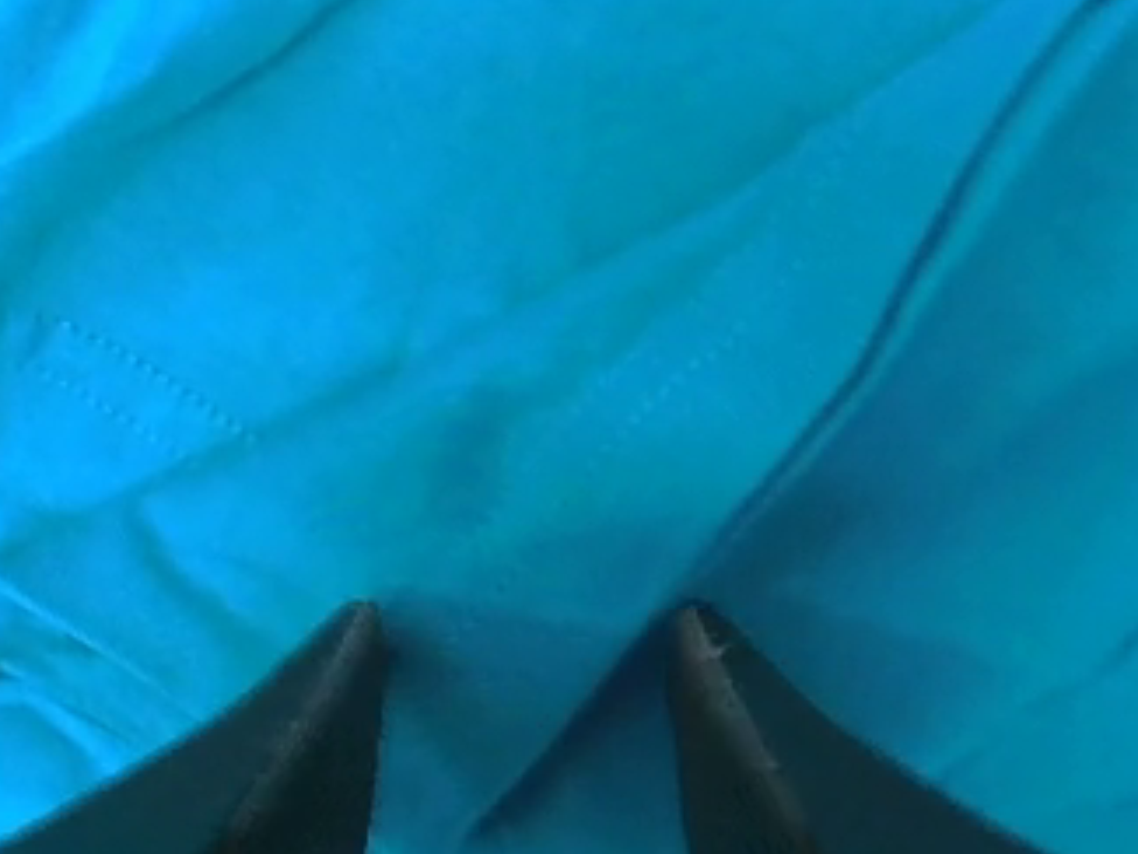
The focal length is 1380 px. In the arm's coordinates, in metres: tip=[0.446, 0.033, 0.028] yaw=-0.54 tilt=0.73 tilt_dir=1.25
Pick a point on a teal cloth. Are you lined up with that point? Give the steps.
Teal cloth: at (936, 141)
Going straight down, the gripper lands at: (531, 623)
Offset right in the image ≈ 0.041 m
Offset up in the image ≈ 0.052 m
Image right, in the arm's axes = (cos(yaw), sin(yaw)) = (cos(-0.54), sin(-0.54)) = (0.858, -0.514)
Image up, in the arm's axes = (-sin(yaw), cos(yaw)) = (0.514, 0.858)
Move = offset right × image right + offset up × image up = 0.041 × (0.858, -0.514) + 0.052 × (0.514, 0.858) = (0.062, 0.024) m
Target = tip + move = (0.446, 0.033) + (0.062, 0.024) = (0.508, 0.057) m
Distance to move = √(0.062² + 0.024²) = 0.066 m
Lined up (within 0.02 m)? 0.066 ≥ 0.02, so no
